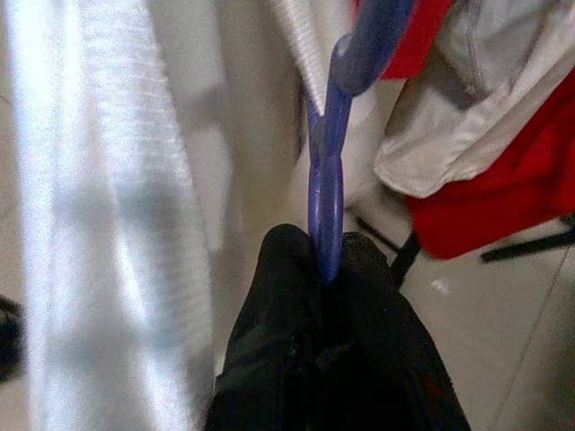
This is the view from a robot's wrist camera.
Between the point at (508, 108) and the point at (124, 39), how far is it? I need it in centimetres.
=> They're about 35.7 centimetres apart.
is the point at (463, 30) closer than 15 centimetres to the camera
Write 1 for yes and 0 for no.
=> 0
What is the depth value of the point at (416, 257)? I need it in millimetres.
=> That's 843 millimetres.
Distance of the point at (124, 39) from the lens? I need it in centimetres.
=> The point at (124, 39) sits about 7.0 centimetres away.
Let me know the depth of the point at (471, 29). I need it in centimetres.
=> Roughly 35.0 centimetres.
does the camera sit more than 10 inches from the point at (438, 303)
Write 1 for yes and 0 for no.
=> 1
